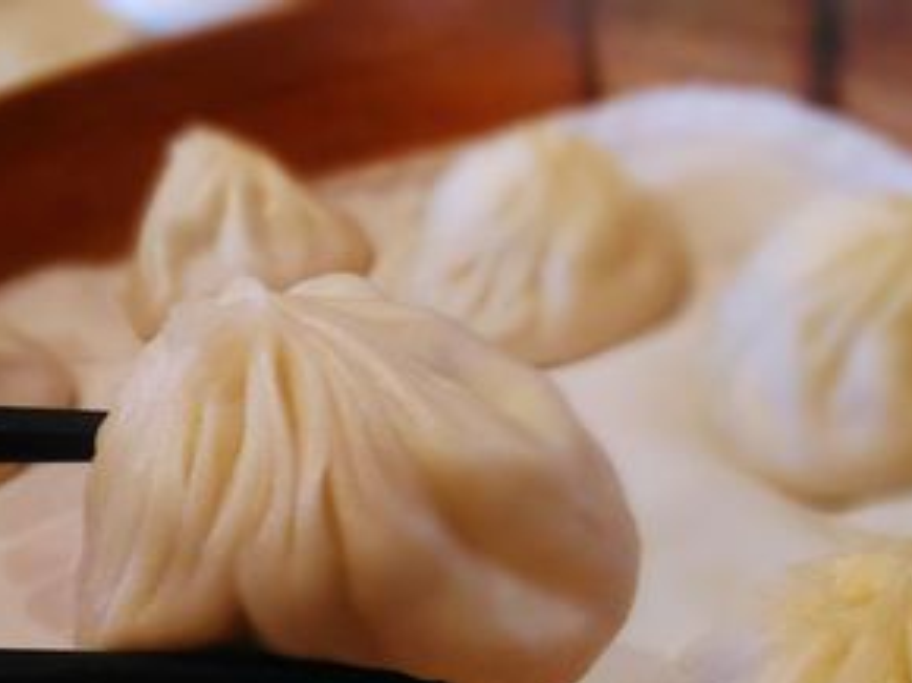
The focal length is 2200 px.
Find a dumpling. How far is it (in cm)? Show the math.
Pixel: (350, 527)
Edge pixels: (99, 464), (633, 583)
Apparent span = √((633 − 99)² + (583 − 464)²) = 547 px
Actual span ≈ 4.7 cm
Distance from the camera = focal length × actual span ÷ apparent span = 2200 × 4.7 ÷ 547 = 18.9 cm
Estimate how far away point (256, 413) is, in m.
0.19
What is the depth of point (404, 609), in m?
0.19
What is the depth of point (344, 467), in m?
0.19
